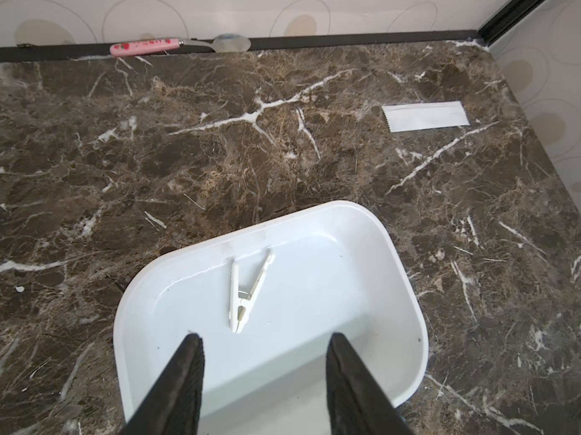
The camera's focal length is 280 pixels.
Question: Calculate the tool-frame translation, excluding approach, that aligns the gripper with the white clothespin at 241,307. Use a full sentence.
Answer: To center the white clothespin at 241,307 on the tool axis, the gripper moves 21 mm left and 126 mm down.

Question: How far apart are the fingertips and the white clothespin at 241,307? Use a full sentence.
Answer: The distance separating the white clothespin at 241,307 from the fingertips is 183 mm.

